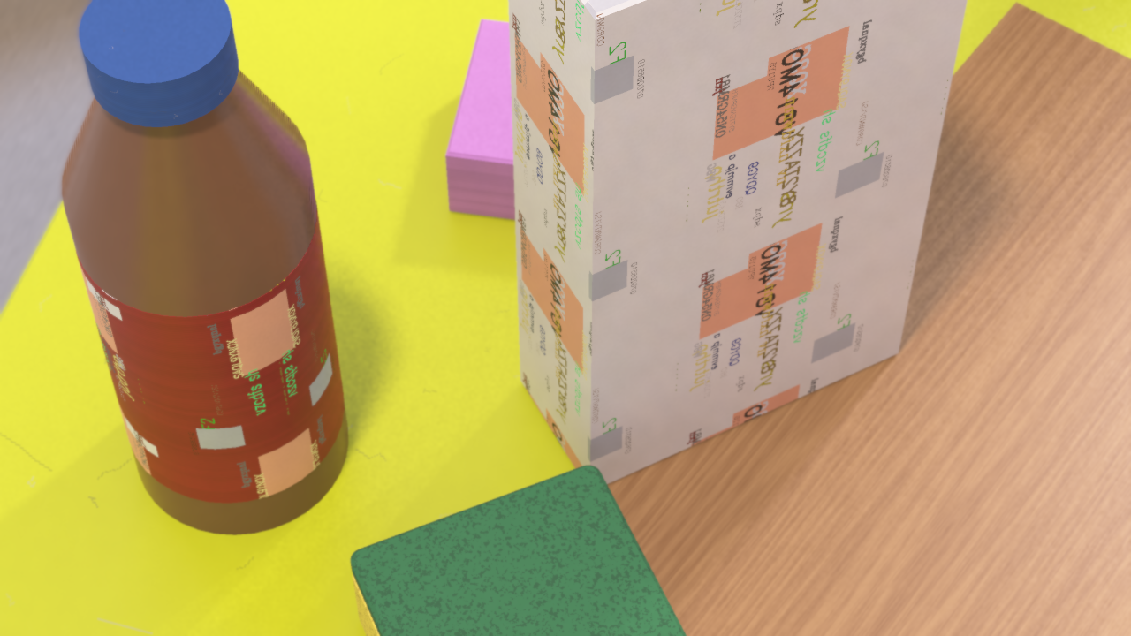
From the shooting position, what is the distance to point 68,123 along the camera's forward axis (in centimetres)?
169.9

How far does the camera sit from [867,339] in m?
0.586

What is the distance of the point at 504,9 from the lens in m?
0.672

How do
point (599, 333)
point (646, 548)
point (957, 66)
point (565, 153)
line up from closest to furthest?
point (565, 153)
point (599, 333)
point (646, 548)
point (957, 66)

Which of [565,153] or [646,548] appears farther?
[646,548]

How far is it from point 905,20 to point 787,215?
0.056m

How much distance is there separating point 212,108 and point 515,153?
80 mm

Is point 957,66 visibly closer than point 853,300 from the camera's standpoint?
No

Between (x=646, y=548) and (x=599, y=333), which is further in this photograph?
(x=646, y=548)

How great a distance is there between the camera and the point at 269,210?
19.20 inches

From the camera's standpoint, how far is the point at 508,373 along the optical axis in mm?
598

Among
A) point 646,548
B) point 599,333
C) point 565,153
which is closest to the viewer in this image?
point 565,153

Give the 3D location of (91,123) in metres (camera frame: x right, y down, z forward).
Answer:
(-0.097, -0.040, 0.480)

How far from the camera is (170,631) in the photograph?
555 mm

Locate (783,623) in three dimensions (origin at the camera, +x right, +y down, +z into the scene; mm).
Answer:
(51, 72, 555)

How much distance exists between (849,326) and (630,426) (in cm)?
6.1

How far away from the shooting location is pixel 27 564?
0.566m

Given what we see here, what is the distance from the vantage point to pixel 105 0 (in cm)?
46.7

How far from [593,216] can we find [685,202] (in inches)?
0.93

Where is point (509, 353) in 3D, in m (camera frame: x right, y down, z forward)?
(-0.014, 0.009, 0.601)

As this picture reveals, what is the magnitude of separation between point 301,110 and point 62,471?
0.421 ft

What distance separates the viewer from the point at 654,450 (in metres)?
0.575

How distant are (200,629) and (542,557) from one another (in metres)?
0.087
